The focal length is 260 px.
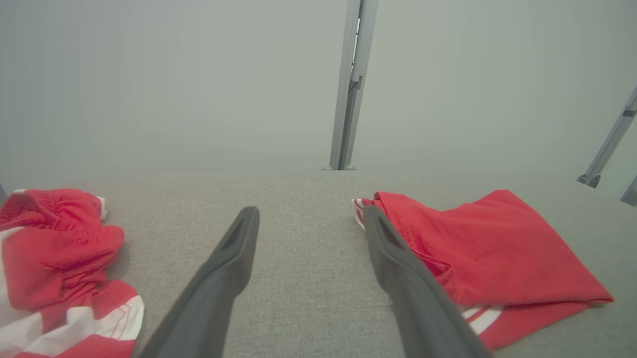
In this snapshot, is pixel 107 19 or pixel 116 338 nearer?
pixel 116 338

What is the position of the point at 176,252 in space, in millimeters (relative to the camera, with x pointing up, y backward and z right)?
(-73, -253, -142)

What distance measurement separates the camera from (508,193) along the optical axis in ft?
1.035

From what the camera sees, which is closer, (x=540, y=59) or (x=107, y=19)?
(x=107, y=19)

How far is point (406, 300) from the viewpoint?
66 millimetres

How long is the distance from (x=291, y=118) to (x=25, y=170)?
74.5cm

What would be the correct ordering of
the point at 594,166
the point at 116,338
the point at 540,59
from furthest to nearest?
the point at 594,166 > the point at 540,59 > the point at 116,338

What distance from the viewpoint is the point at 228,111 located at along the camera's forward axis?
698 millimetres

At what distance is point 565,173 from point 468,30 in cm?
70.2

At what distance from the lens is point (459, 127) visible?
829 millimetres

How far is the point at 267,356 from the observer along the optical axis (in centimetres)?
17.5

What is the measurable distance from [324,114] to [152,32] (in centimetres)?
44.5

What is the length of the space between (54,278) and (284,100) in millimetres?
611

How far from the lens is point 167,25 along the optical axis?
23.35 inches

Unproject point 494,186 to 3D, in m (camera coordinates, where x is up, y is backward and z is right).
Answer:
(-0.013, -0.468, 0.315)

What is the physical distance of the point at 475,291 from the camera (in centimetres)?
19.9

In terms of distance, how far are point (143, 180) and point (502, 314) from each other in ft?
1.562

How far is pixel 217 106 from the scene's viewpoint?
2.255ft

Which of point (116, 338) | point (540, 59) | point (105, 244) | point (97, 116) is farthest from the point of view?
point (540, 59)

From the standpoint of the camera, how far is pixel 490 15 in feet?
2.272

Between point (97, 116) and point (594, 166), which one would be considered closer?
point (97, 116)

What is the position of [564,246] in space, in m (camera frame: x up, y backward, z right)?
(-0.069, -0.258, 0.251)

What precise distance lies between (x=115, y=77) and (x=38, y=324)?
2.113ft
